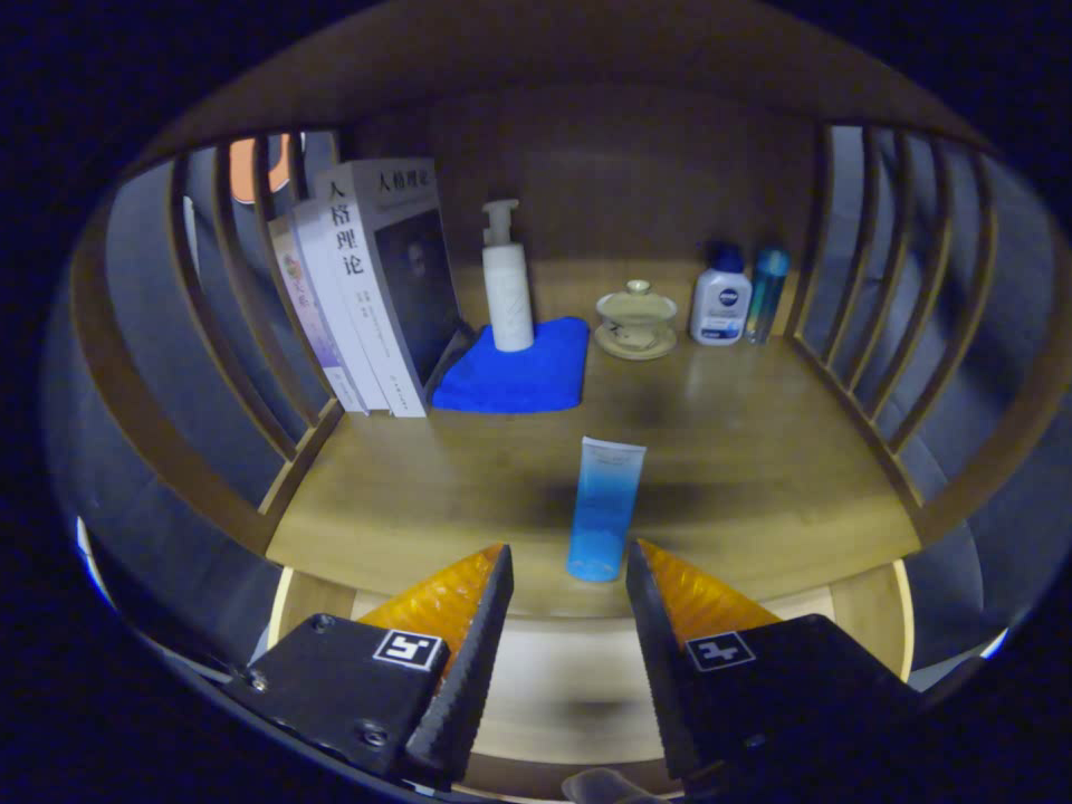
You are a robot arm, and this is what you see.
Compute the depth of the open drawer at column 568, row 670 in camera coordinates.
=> Around 6.6 inches.
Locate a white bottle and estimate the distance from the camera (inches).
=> column 721, row 304, 13.8 inches
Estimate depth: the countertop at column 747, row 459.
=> Around 10.1 inches.
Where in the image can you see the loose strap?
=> Not in view.
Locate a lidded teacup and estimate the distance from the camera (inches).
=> column 637, row 316, 12.9 inches
